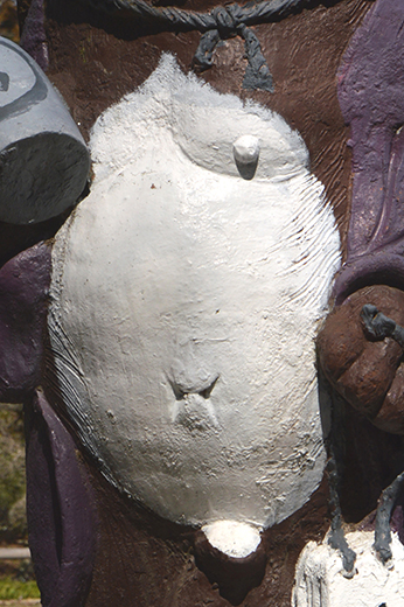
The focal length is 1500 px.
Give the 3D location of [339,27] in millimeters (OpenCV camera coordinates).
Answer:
(275, -553, 3021)

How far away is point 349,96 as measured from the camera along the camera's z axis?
9.84 feet

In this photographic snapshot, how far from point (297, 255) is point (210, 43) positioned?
18.1 inches

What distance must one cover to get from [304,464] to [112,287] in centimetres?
51

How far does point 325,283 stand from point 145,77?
560 mm

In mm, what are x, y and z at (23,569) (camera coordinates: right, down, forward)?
(-1415, 2110, 11910)

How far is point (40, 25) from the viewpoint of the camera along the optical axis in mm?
3241

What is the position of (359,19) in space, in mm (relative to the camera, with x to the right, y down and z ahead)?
(316, -572, 3035)

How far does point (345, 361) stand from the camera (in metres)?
2.81

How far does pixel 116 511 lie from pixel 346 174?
81 cm

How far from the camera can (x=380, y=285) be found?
115 inches

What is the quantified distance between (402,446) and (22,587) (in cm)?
871

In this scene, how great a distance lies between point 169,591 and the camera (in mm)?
2950

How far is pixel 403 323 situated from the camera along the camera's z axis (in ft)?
9.49

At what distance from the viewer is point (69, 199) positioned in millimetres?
3046

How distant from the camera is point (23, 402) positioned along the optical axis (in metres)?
3.11

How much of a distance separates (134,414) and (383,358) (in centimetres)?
50

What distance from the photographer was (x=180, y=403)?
9.51ft
